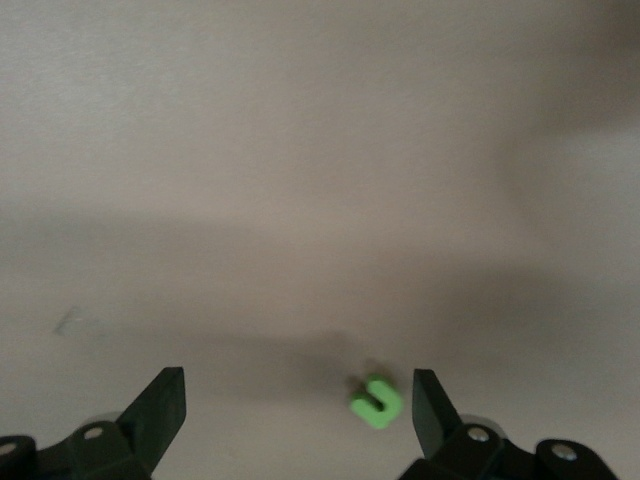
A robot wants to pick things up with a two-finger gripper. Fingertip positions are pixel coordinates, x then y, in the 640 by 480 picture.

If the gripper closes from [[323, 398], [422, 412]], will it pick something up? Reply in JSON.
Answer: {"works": true}

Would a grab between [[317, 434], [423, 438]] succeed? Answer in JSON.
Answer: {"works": false, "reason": "misses"}

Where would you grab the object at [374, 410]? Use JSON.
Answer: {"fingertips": [[345, 374], [408, 422]]}

